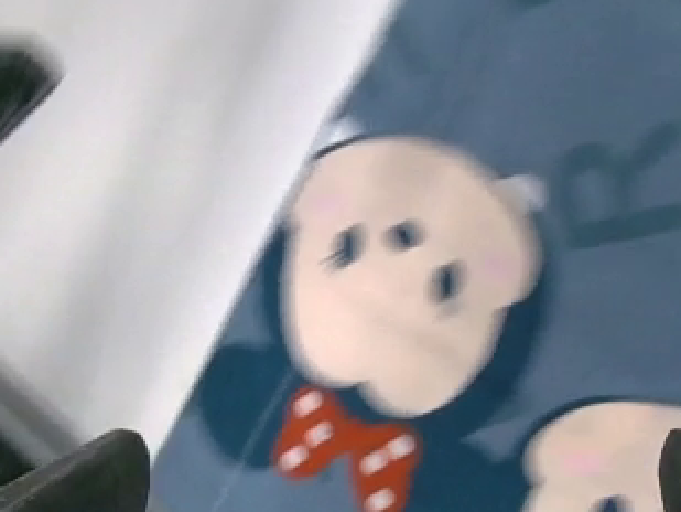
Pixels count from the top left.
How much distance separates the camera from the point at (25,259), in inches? Depth: 22.1 inches.
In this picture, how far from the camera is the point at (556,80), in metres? About 0.381 metres.
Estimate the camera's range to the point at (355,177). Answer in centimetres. It's about 43.5 centimetres away.
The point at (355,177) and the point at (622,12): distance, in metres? approx 0.147 metres
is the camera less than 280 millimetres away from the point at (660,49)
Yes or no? No.
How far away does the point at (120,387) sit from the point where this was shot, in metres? Its depth is about 0.520 metres.
